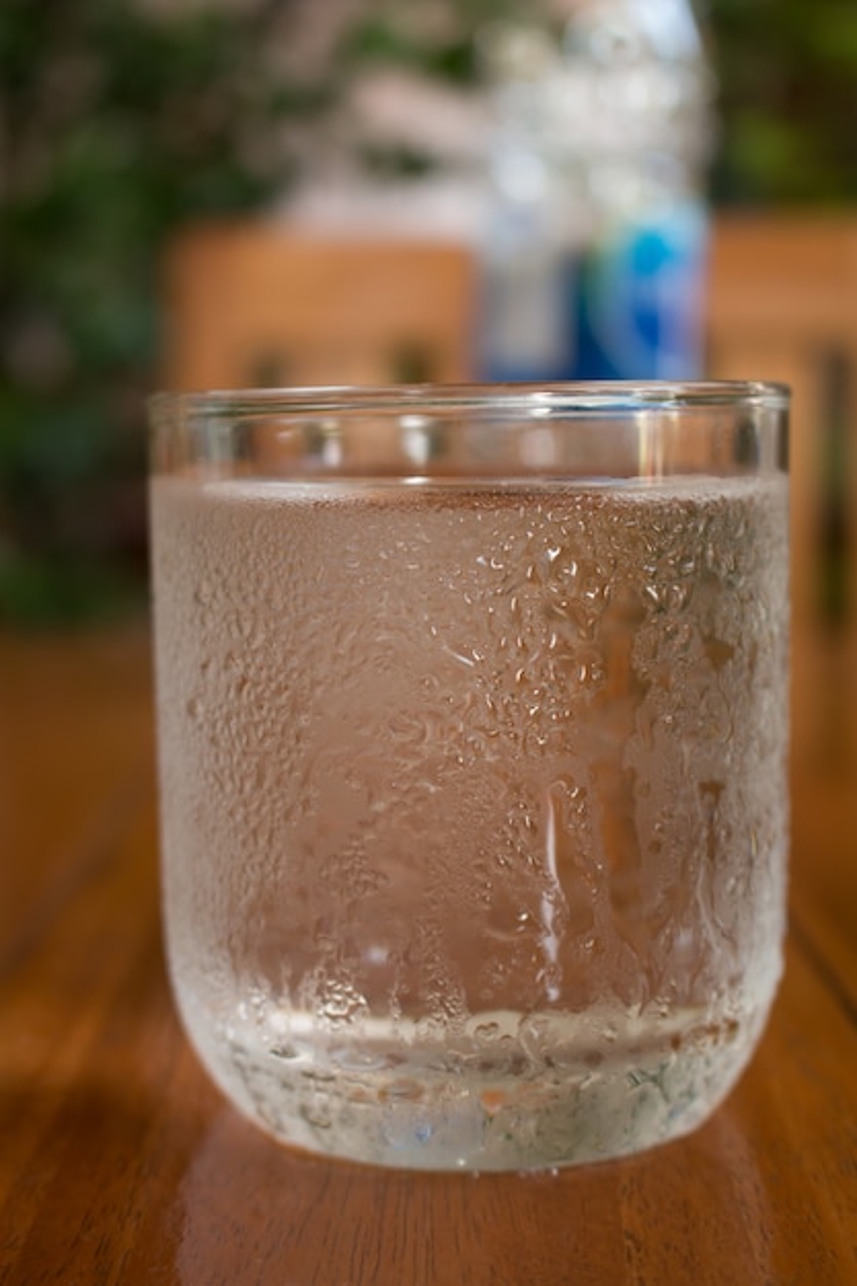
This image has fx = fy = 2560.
I'm curious how wide the glass of water at column 473, row 761 is. Give it in m. Just the number.
0.074
What's the distance to the glass rim at column 481, row 399 from the camera position (m)? Just the number.
0.300
What is the longest dimension of the glass rim at column 481, row 399 (m)? Just the number.
0.076
